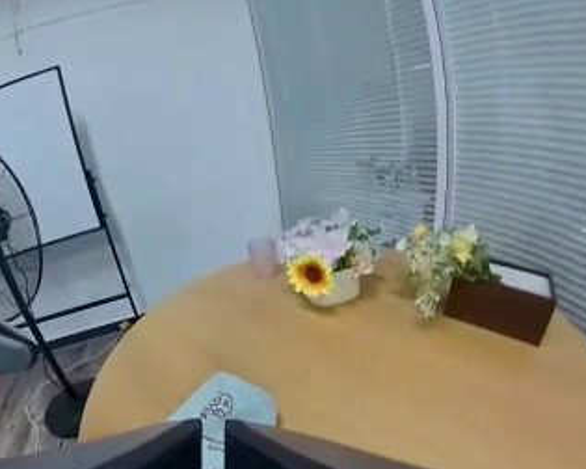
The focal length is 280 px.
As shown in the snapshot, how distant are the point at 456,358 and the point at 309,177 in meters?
1.299

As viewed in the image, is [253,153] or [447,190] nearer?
[447,190]

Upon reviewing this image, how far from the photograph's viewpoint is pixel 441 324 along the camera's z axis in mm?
556

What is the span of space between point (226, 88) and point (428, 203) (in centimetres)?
157.6

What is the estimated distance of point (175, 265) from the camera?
77.84 inches

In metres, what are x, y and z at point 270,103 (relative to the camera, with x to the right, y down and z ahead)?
(-0.117, -0.851, 1.802)

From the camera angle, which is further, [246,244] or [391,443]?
[246,244]

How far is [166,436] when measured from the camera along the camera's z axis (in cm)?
7.5

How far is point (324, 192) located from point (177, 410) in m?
1.343

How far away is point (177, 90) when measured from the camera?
1.745 meters

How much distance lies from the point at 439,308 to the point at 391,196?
2.022 ft

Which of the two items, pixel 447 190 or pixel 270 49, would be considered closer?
pixel 447 190

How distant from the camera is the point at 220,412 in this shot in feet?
1.061

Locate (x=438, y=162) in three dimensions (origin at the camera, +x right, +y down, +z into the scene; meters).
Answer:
(0.457, -0.229, 0.890)

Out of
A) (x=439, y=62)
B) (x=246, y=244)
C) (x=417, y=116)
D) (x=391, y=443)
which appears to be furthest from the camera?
(x=246, y=244)

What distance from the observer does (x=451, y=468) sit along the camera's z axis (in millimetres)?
276

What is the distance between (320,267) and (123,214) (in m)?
1.697

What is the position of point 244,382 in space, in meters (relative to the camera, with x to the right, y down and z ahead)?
(-0.062, 0.209, 0.358)

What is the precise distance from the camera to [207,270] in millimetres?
2100

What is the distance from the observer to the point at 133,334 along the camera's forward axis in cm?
55.1

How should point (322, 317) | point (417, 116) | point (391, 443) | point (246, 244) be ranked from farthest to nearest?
point (246, 244)
point (417, 116)
point (322, 317)
point (391, 443)

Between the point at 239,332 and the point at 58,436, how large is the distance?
140.8cm

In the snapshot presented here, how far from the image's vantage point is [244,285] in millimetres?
755
